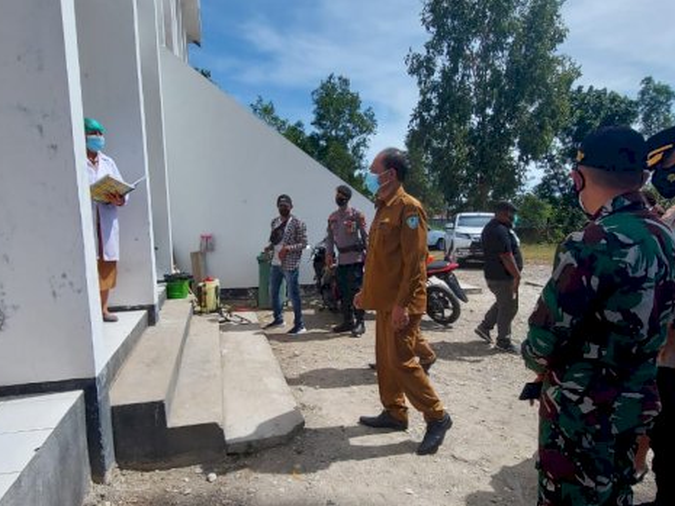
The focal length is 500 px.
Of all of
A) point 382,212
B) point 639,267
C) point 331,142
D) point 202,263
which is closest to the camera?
point 639,267

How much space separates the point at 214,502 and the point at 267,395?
1330 mm

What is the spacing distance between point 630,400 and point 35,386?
110 inches

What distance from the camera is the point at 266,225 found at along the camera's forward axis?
30.8ft

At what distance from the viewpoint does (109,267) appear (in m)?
4.24

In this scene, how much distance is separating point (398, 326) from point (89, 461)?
2.02m

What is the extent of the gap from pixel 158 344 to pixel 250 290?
5231 mm

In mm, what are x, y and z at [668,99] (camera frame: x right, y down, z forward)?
(22997, -10559, 36866)

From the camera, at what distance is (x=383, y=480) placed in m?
3.00

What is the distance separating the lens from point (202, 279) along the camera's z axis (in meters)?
8.93

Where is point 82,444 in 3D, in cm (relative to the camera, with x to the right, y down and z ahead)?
(-140, 105, 261)

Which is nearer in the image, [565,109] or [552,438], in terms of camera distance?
[552,438]

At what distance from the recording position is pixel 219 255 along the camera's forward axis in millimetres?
9294

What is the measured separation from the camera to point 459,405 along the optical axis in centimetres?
433

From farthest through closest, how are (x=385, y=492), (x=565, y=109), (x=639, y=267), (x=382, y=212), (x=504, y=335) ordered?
1. (x=565, y=109)
2. (x=504, y=335)
3. (x=382, y=212)
4. (x=385, y=492)
5. (x=639, y=267)

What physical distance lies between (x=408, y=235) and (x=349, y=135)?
34.0 metres

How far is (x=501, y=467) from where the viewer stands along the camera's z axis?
324 cm

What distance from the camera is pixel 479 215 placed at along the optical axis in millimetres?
16533

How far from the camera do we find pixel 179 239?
922 cm

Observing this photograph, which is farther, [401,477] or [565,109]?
[565,109]

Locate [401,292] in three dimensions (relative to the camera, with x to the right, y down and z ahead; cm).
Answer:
(41, 27, 329)

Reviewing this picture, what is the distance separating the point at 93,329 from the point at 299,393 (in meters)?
2.24

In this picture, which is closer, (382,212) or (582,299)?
(582,299)
